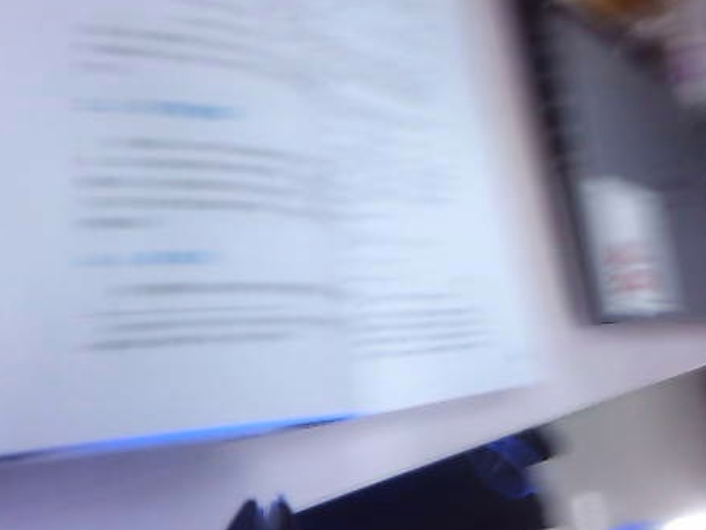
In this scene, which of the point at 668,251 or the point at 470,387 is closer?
the point at 470,387

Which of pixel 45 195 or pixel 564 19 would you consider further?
pixel 564 19

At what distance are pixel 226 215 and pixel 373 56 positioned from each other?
17.8 cm

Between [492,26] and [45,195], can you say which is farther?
[492,26]

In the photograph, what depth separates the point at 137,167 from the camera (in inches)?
7.23

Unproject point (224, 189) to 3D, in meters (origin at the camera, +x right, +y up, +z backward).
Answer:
(-0.035, 0.021, -0.195)

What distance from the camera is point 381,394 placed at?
29.0cm

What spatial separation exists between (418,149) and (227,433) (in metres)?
0.21

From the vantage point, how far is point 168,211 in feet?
0.60

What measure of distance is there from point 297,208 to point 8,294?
8.3 centimetres

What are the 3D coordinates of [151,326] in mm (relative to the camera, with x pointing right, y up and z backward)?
(-49, -15, -174)

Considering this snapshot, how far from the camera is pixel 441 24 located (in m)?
0.40

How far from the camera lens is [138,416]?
169 mm

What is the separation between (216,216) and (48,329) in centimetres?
5.1

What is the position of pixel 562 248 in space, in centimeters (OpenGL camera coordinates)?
(13.8, 1.1, -47.9)

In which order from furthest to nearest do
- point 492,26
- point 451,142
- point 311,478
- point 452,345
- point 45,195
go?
point 492,26 → point 451,142 → point 452,345 → point 311,478 → point 45,195

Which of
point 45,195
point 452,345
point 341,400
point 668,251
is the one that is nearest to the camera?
point 45,195

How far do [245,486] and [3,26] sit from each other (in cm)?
16.2

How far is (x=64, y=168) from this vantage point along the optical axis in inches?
6.94

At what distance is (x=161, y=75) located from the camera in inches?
7.62

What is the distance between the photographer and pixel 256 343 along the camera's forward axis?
0.19m

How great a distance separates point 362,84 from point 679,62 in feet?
1.84

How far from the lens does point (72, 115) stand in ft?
0.59
